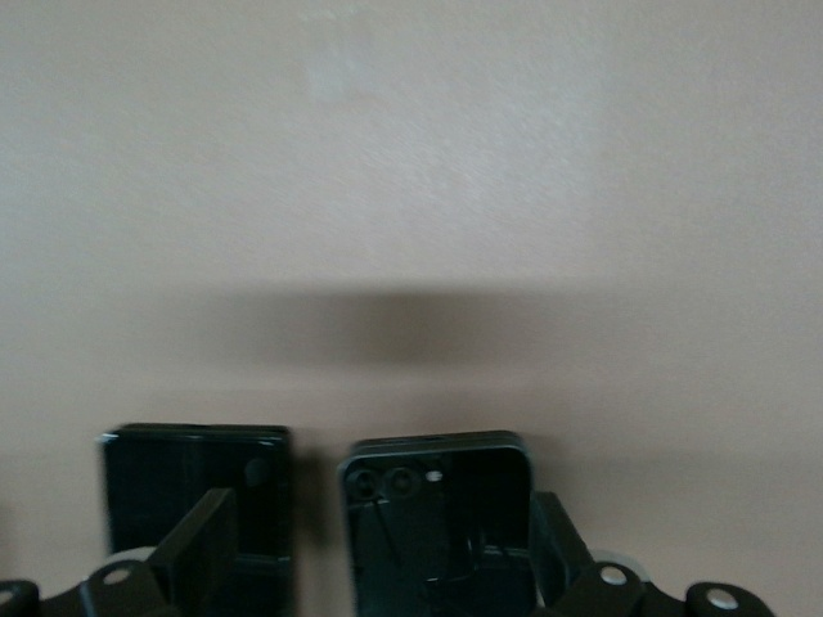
[INFO] the small black flip phone near <437, 519> L/R: Right
